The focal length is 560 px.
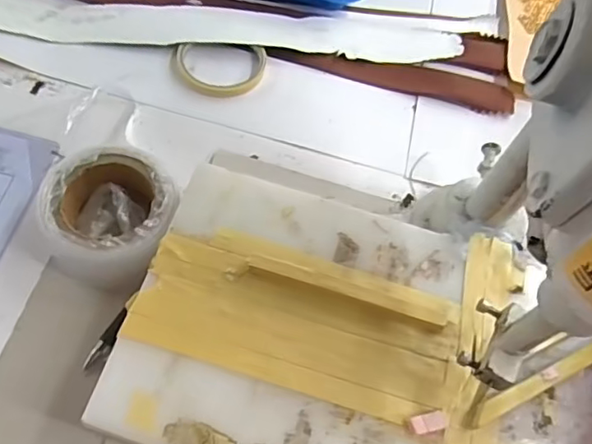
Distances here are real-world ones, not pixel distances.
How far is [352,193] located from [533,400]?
21.2 cm

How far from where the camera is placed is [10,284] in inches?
15.71

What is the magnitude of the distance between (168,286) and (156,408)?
7.6 centimetres

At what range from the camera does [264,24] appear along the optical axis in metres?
0.561

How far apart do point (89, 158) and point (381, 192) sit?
0.819ft

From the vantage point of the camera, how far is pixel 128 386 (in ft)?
1.065

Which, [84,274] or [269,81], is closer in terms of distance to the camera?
[84,274]

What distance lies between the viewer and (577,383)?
0.368 metres

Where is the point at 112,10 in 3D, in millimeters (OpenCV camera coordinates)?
(-187, -216, 549)

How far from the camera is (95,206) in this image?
425 millimetres

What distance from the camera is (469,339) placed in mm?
375

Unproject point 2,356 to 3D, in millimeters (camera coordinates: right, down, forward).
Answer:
(-207, 95, 374)

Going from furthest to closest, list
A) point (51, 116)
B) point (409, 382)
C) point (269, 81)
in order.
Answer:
1. point (269, 81)
2. point (51, 116)
3. point (409, 382)

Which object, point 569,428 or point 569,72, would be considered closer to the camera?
point 569,72

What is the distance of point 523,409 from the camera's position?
357 millimetres

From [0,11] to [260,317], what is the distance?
413 millimetres

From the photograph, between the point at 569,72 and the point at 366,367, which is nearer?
the point at 569,72

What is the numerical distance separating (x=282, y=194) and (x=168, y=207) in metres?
0.085

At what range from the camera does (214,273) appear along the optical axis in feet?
1.208

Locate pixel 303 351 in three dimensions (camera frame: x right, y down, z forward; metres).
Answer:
(0.004, 0.081, 0.351)

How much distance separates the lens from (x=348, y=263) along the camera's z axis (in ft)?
1.284

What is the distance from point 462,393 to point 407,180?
0.211 m

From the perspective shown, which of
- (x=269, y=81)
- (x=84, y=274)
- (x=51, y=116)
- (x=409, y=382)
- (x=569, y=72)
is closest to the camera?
(x=569, y=72)
